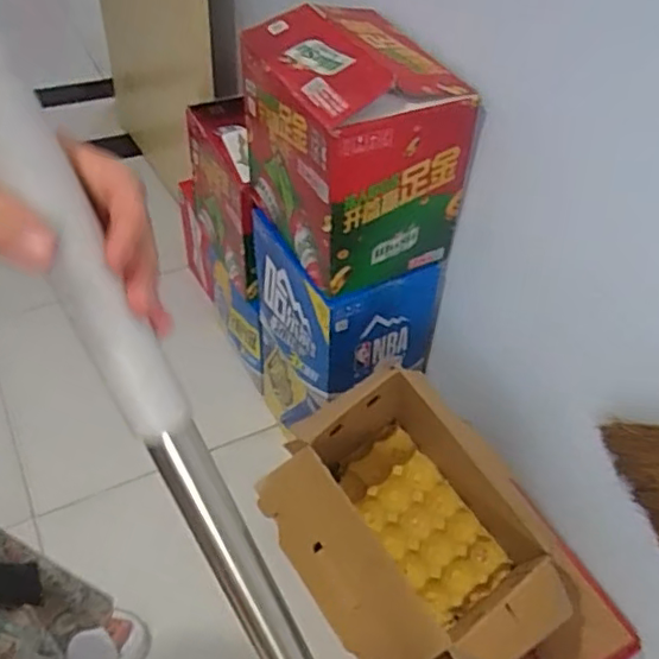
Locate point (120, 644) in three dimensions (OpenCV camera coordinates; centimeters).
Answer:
(-35.0, 52.8, 117.6)

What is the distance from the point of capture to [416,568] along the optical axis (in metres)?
1.02

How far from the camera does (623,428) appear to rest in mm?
831

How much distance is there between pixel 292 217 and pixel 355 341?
0.717 feet

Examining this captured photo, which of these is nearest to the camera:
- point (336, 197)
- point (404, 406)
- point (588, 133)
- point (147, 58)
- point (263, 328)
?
point (588, 133)

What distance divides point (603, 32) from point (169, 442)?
0.57m

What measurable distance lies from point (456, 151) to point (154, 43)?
1.15 metres

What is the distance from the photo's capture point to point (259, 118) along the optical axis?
1.06 metres

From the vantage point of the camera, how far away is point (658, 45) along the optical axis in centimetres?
63.6

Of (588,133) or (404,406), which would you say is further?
(404,406)

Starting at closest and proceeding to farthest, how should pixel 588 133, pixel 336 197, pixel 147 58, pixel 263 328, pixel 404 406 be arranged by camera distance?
pixel 588 133 → pixel 336 197 → pixel 404 406 → pixel 263 328 → pixel 147 58

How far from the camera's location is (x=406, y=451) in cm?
107.6

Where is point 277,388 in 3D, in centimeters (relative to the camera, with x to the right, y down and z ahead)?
(-11.0, 12.6, 146.2)

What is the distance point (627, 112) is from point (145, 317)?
2.154 feet

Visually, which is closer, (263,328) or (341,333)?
(341,333)

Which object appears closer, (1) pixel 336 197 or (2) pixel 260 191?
(1) pixel 336 197

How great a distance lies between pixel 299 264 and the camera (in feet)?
3.62

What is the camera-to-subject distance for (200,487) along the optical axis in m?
0.34

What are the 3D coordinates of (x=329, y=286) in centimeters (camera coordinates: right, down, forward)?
(0.0, -6.4, 103.2)

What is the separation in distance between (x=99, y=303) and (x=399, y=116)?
25.61 inches

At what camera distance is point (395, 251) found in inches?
41.06

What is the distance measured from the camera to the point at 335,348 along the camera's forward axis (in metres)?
1.12

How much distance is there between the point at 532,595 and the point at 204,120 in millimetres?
1027
